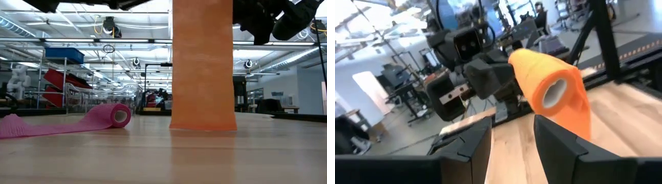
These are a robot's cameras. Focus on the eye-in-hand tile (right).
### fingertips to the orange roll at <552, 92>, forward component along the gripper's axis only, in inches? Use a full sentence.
The fingertips would draw even with the orange roll at <552, 92> after a forward move of 1.2 in.

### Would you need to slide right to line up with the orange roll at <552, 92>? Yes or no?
Yes

